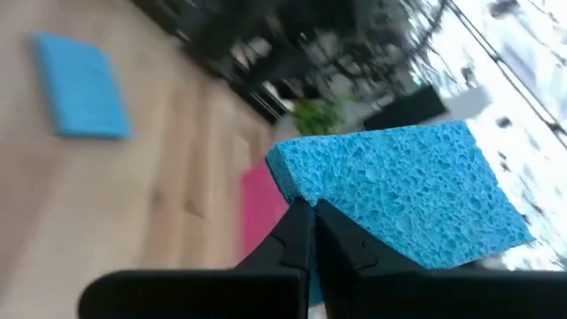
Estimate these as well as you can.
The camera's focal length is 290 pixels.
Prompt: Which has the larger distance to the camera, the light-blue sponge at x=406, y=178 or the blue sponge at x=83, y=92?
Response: blue sponge

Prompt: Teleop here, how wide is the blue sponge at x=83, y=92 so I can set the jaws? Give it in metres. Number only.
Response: 0.064

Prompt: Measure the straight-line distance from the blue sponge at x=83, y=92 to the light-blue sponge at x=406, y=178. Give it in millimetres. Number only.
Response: 309

